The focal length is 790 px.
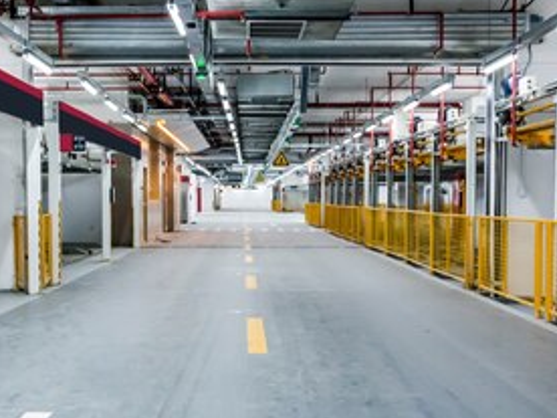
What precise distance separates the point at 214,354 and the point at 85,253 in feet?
53.4

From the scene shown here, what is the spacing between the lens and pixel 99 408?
20.0ft

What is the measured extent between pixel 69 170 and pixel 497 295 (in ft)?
53.0

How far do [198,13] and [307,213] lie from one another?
40.3 metres

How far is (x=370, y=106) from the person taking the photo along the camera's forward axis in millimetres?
28625

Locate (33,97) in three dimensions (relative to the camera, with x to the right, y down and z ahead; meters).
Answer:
(-4.29, -1.93, 13.70)

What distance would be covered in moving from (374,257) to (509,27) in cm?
900

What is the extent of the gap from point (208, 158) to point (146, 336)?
42536 mm

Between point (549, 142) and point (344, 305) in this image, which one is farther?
point (549, 142)

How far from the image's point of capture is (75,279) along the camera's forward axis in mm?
16199

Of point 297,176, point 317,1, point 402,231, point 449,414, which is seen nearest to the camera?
point 449,414

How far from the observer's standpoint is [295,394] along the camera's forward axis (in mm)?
6638

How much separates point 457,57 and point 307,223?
36680 mm

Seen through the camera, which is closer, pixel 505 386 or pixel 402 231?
pixel 505 386

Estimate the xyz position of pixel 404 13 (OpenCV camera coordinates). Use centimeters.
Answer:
(234, -364, 1546)

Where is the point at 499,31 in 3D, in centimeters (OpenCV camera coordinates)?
(395, -316, 1489)

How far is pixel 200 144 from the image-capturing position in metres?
41.2

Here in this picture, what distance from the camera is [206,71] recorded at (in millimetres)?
15225

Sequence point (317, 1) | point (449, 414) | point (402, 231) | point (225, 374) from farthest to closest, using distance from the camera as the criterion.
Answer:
point (402, 231), point (317, 1), point (225, 374), point (449, 414)

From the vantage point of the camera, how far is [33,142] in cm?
1401

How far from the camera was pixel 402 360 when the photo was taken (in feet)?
26.8

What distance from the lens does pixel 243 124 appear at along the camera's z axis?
3182 cm

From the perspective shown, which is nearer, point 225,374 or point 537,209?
point 225,374
